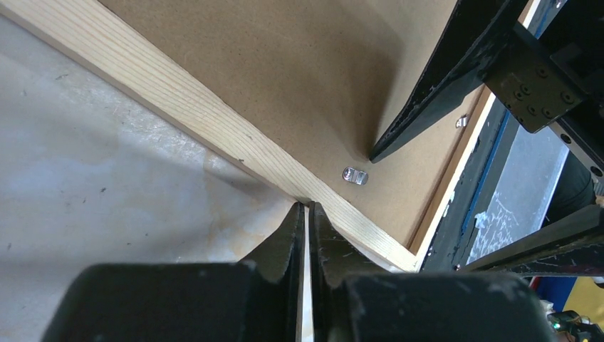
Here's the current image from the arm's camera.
Projected onto the approach axis, the distance from the fingertips to the small metal clip @ (x=353, y=174) comes to 3 cm.
The separation between the fingertips and the brown backing board @ (x=311, y=63) measures 7 cm.
To bring the tool in line with the small metal clip @ (x=353, y=174), nudge it right.
